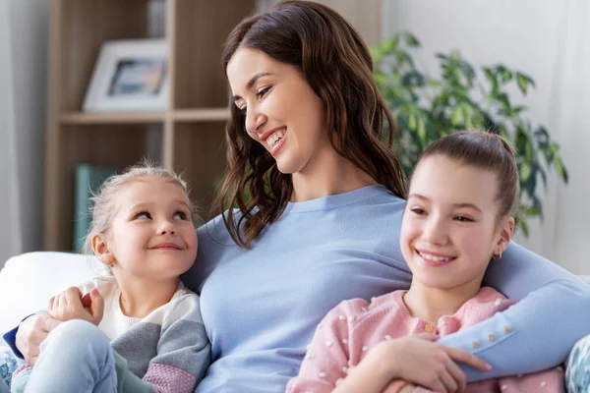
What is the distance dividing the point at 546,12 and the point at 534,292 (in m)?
1.92

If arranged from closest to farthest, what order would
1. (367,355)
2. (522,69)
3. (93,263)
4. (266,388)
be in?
(367,355) → (266,388) → (93,263) → (522,69)

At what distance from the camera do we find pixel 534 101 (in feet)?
9.66

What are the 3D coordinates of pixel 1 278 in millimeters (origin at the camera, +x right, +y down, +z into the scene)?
(-659, 184, 1923)

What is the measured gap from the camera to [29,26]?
135 inches

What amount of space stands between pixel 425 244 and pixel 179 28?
84.7 inches

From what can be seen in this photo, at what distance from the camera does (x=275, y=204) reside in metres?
1.66

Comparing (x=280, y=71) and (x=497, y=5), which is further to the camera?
(x=497, y=5)

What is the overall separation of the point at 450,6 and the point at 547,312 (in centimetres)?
205

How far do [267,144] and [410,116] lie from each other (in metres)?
1.05

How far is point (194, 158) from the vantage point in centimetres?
331

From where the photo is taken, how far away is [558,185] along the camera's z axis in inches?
115

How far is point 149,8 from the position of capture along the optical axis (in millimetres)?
3648

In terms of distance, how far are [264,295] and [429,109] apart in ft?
5.58

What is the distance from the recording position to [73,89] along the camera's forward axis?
3461mm

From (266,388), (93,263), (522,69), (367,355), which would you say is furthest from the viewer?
(522,69)

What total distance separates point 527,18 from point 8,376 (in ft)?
7.02

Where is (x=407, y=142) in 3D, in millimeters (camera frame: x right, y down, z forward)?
(385, -183, 2926)

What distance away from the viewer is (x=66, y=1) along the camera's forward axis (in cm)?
340

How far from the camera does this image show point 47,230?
3418 mm

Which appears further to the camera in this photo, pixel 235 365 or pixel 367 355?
pixel 235 365

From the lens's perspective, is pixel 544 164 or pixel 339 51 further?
pixel 544 164

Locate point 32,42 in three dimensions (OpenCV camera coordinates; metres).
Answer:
(-1.05, -0.62, 3.44)
